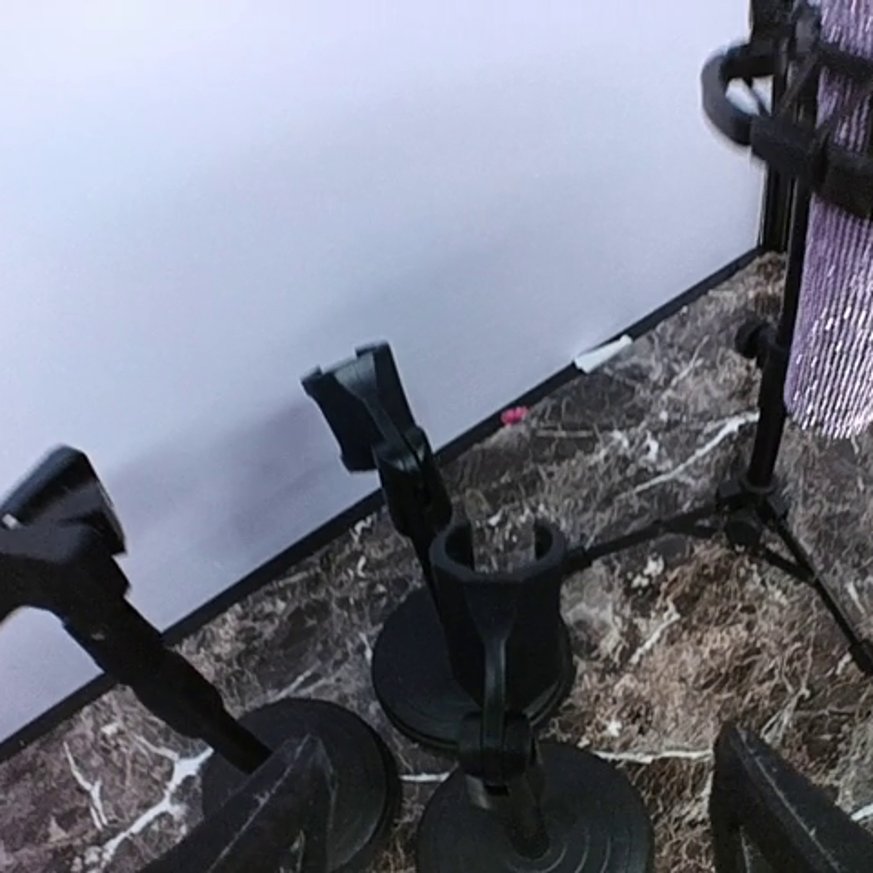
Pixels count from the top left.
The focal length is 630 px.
Would pulling the black stand at (42, 553) to the right bring it closer to the centre of the photo?

Yes

If the goal is to get the sparkly silver microphone at (862, 264) nearer the photo's vertical midline, should I tap its left or right side?

Right

